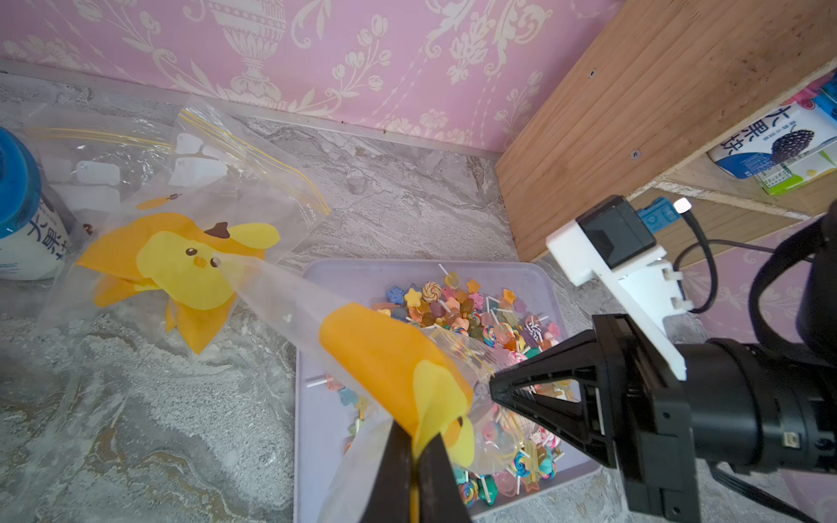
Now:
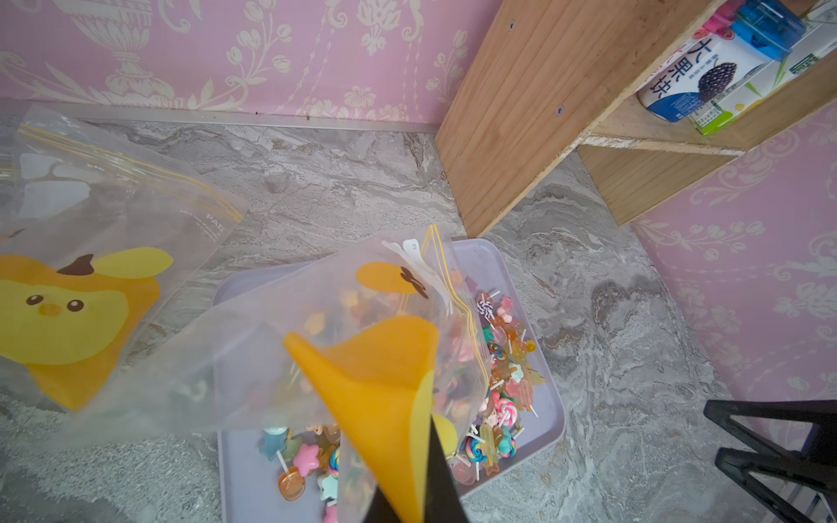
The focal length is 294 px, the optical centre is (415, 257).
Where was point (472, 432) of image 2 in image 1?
[519, 445]
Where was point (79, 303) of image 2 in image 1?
[217, 261]
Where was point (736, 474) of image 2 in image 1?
moved
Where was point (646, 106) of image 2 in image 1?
[715, 160]
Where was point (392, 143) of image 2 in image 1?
[457, 163]
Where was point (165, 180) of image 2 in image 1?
[278, 170]
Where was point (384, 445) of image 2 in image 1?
moved
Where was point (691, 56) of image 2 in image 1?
[767, 120]
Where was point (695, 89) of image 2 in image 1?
[768, 150]
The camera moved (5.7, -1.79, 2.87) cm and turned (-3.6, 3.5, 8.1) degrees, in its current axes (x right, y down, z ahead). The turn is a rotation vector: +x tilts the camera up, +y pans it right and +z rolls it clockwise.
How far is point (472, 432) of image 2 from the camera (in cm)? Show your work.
In image 1: (519, 445)
Lens distortion: small, but non-square pixels can throw off triangulation
Depth ≈ 31.6 cm
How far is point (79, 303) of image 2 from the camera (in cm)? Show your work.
In image 1: (217, 261)
Lens distortion: small
Without the rotation = (217, 261) rotated by (3.6, -3.5, -8.1) degrees = (192, 273)
Shift in x = 192 - 79 = 113 px
Pixels from centre = 192 - 415 = -223 px
Depth = (focal length * move right - pixels from centre * move ahead) / shift = (294 * 5.7 - (-223) * 2.87) / 113 = (1675.8 - (-640.01)) / 113 = 2315.81 / 113 = 20.5 cm
